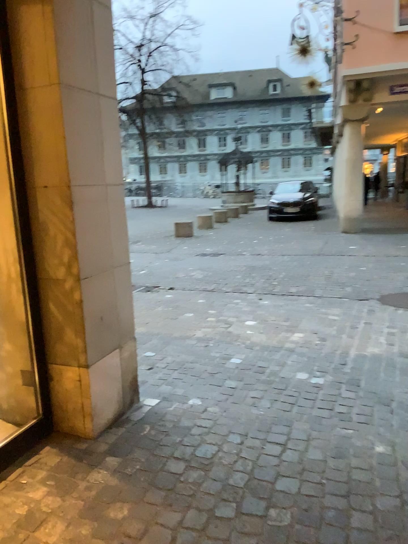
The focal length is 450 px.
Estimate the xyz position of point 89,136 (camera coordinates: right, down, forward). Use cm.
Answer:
(-56, -64, 222)

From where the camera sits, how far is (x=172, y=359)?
3510mm

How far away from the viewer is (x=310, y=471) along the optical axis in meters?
2.01

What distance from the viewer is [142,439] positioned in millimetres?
2299

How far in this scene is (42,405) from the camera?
241 cm

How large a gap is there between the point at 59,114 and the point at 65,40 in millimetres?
355

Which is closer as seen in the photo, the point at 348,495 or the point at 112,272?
the point at 348,495

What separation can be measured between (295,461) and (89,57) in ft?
7.06

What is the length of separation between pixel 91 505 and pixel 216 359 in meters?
1.74

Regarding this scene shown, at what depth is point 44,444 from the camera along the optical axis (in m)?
2.29

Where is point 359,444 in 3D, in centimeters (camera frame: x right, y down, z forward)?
(77, 88, 224)

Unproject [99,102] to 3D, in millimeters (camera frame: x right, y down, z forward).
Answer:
(-515, -818, 2248)

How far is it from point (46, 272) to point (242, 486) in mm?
1343

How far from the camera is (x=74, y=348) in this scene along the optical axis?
2268 millimetres

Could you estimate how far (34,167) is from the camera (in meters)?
2.13

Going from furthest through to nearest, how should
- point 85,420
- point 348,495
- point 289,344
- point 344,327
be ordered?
1. point 344,327
2. point 289,344
3. point 85,420
4. point 348,495

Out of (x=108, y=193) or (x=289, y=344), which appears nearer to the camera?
(x=108, y=193)

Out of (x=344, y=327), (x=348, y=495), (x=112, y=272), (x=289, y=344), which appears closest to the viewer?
(x=348, y=495)

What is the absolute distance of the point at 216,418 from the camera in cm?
252

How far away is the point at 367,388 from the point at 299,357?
65 cm

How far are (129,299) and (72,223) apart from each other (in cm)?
68

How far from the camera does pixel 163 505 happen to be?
181 centimetres
